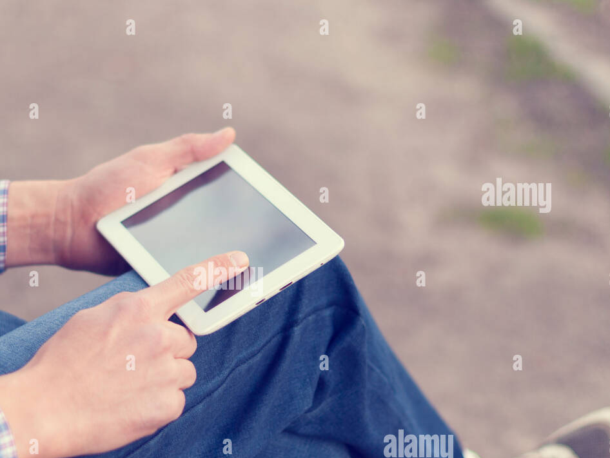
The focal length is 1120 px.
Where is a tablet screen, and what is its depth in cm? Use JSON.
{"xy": [217, 228], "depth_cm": 100.8}
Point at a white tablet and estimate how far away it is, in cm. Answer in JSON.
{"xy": [220, 228], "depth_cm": 100.8}
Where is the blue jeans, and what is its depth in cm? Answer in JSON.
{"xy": [225, 445], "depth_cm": 95.3}
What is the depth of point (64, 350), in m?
0.892
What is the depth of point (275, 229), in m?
0.998
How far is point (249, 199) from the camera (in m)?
1.031
